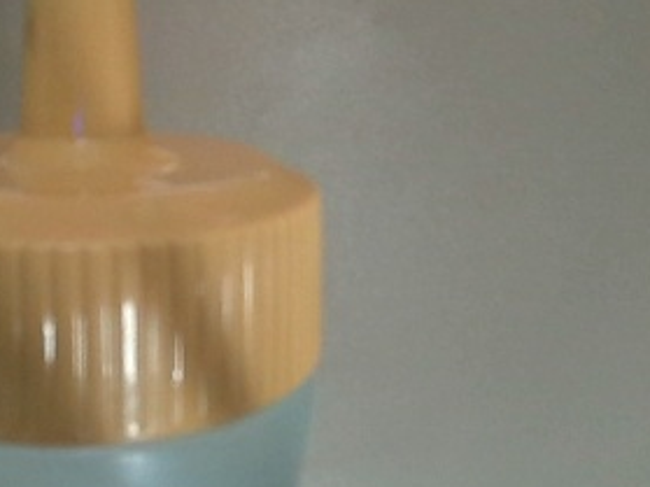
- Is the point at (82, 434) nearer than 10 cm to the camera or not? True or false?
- true
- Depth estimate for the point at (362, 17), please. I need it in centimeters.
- 29.6 cm
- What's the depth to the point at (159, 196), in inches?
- 3.2 in
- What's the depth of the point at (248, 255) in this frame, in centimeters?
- 22.8 cm
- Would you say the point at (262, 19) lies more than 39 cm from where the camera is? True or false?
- false
